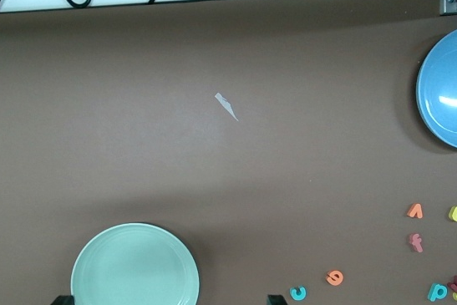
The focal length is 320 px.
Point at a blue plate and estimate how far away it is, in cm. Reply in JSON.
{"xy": [437, 76], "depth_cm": 51.8}
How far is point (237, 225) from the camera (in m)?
0.527
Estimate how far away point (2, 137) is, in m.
0.497
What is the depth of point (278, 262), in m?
0.535
